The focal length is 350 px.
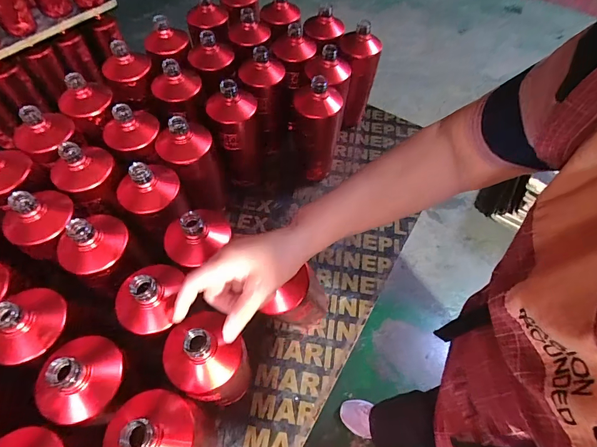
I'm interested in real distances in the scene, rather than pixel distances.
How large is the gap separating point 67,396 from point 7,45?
0.920 meters

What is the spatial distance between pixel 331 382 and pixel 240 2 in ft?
2.451

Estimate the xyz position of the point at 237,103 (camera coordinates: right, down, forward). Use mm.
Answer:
(-94, -186, 549)

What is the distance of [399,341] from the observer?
133.1 cm

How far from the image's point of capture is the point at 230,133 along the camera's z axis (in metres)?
0.561

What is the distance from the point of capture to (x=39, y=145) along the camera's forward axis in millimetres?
512

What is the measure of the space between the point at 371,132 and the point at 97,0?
81.6 centimetres

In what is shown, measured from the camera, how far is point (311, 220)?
1.185ft

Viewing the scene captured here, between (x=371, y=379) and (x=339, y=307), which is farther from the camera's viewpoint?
(x=371, y=379)

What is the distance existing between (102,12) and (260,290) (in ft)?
3.390

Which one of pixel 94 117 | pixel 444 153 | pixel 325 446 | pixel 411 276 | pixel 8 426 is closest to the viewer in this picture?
pixel 444 153

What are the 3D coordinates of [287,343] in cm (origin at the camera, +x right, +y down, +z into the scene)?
(-1.7, 18.7, 54.8)

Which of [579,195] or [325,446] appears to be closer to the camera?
[579,195]

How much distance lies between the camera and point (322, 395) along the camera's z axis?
51.4 centimetres

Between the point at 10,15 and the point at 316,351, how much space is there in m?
1.016

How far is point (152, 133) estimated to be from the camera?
0.532 metres

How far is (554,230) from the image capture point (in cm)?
27.0

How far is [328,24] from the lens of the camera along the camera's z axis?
0.671m

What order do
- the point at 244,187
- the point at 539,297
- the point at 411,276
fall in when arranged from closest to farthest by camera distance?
the point at 539,297, the point at 244,187, the point at 411,276

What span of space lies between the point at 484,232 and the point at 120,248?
153.5 centimetres

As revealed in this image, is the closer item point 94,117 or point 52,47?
point 94,117

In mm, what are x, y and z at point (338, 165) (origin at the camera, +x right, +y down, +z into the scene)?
(83, -120, 734)

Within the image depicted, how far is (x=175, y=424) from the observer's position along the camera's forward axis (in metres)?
0.342
